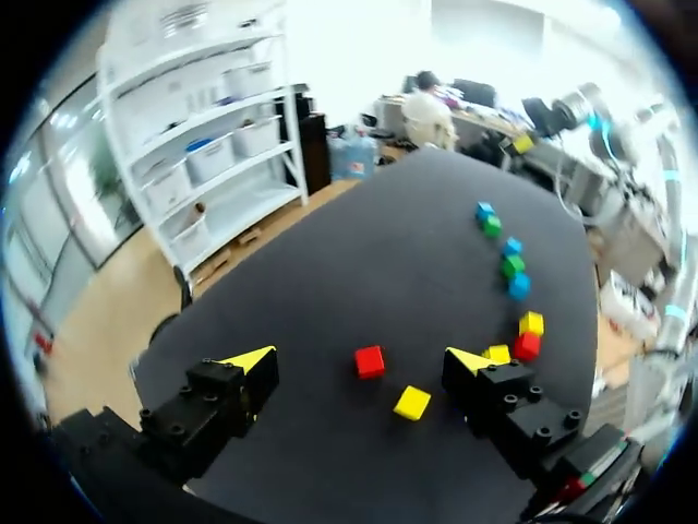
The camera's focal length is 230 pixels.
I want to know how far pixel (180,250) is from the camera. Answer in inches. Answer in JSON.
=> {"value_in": 45}
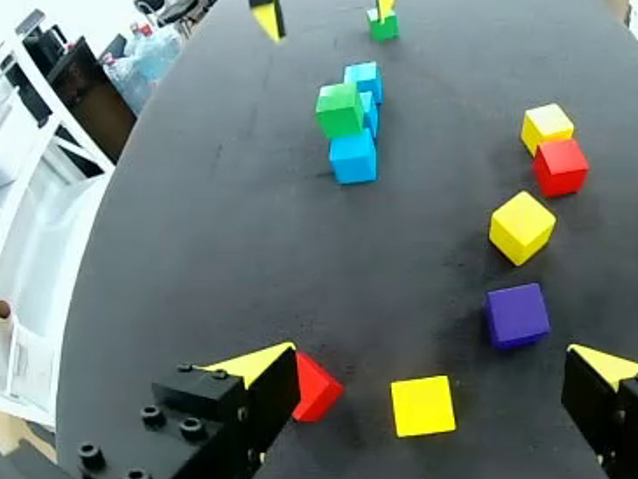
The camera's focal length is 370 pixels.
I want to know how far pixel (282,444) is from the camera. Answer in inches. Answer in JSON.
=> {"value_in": 8}
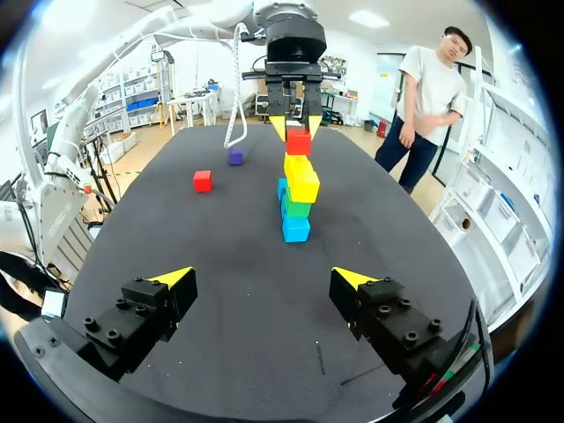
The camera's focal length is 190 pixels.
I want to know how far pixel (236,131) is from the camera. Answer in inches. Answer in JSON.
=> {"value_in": 24}
